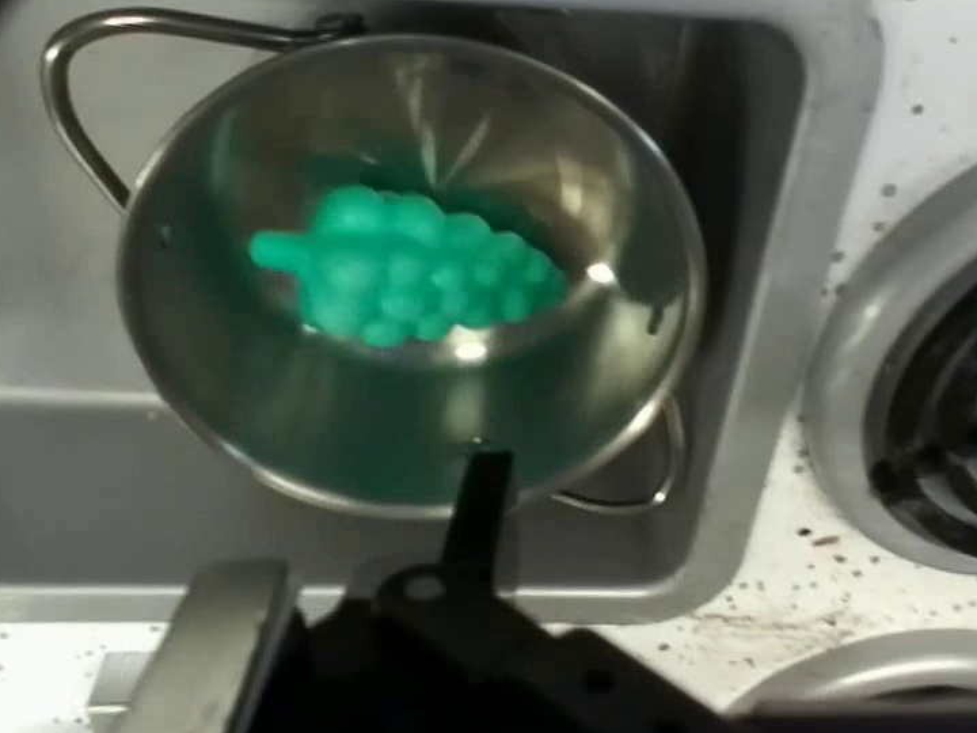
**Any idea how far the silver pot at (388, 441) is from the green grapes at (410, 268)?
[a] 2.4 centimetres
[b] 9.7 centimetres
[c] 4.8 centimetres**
c

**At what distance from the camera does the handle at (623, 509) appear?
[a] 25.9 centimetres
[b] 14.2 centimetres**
a

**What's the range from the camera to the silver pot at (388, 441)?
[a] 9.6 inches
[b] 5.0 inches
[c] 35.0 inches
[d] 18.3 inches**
a

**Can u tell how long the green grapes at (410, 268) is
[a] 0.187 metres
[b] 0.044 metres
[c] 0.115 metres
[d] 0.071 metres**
d

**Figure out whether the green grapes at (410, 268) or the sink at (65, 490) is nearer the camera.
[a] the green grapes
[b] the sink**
a

